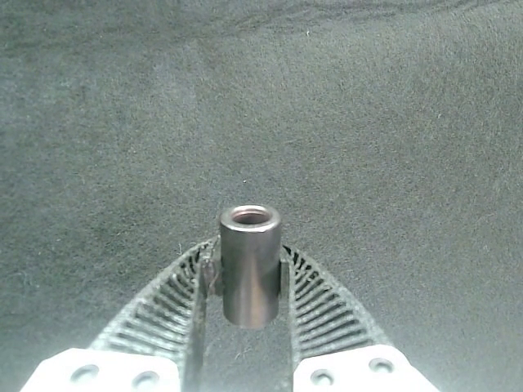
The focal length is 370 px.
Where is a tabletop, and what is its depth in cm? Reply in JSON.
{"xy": [392, 122], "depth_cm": 24.0}
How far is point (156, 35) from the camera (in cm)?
21.8
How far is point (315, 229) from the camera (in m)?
0.21
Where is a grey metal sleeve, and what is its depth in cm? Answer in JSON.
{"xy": [251, 265], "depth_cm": 11.5}
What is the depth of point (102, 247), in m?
0.18
